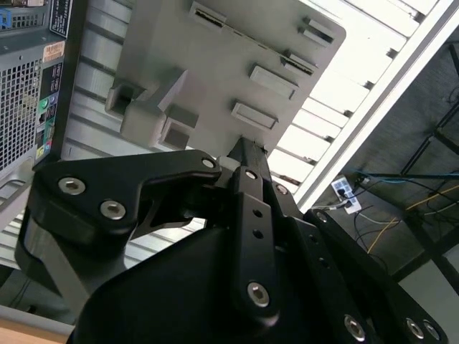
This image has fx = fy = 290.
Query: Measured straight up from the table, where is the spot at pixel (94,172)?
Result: 27.7 centimetres
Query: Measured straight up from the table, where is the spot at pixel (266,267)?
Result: 29.4 centimetres
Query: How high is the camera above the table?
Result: 34.5 centimetres
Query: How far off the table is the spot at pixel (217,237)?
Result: 28.1 centimetres
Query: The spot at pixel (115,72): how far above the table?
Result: 0.0 centimetres
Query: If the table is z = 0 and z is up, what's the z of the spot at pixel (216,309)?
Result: 30.6 centimetres
